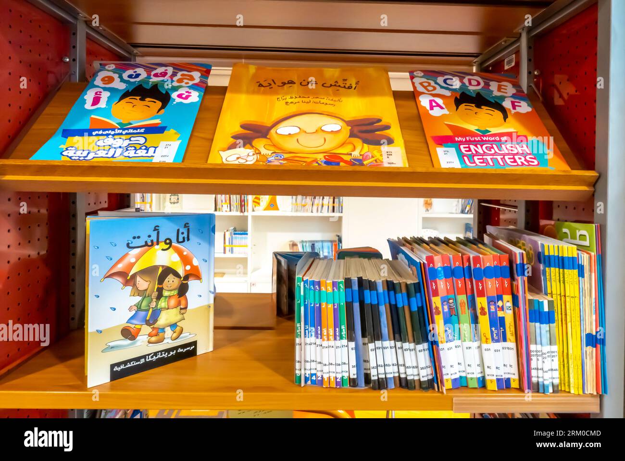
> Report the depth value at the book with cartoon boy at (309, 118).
Roughly 719 mm
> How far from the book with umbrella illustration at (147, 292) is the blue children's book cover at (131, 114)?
Roughly 262 mm
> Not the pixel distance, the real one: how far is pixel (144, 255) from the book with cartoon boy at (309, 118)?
Roughly 314 mm
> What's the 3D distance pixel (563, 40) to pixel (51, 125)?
Roughly 791 mm
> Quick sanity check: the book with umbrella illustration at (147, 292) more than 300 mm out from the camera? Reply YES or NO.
YES
